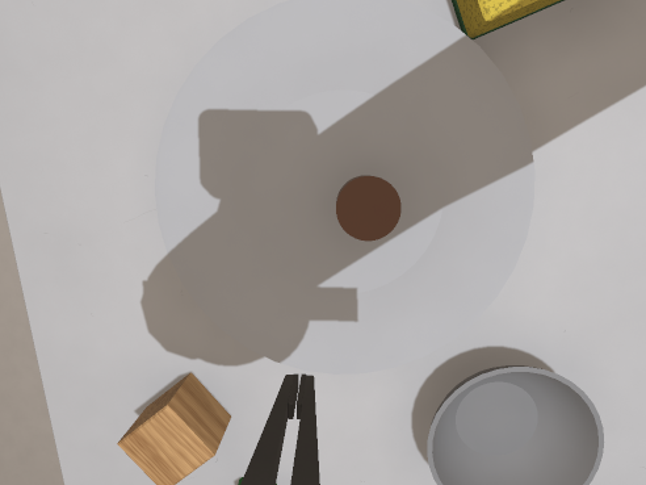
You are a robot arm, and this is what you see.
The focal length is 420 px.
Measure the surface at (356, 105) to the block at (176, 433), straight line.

212 millimeters

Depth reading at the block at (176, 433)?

236 millimeters

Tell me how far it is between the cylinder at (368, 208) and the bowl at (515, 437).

182 millimeters

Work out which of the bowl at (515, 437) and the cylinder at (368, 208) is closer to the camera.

The cylinder

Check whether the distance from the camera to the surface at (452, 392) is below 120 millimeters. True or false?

False

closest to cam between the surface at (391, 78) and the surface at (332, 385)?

The surface at (391, 78)

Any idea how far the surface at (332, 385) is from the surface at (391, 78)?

191 millimeters

